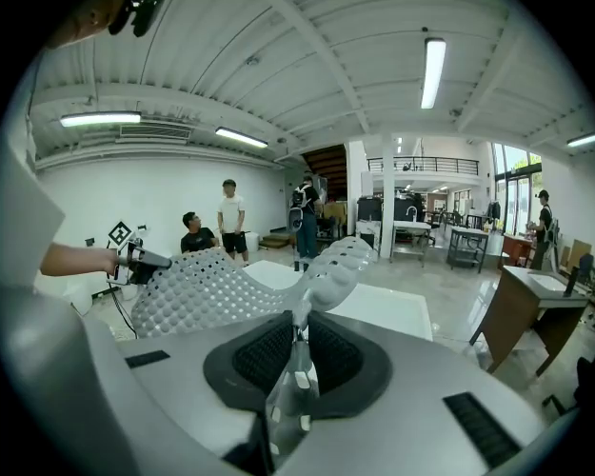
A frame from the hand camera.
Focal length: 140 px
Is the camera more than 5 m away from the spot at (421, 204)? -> no
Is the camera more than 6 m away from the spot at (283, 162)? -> no
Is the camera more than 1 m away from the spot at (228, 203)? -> yes
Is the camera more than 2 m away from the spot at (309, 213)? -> yes
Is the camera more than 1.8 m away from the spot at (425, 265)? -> yes
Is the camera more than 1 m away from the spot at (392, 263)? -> yes
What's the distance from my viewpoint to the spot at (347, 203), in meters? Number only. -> 3.47
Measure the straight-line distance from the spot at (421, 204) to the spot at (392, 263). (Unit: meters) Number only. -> 1.44
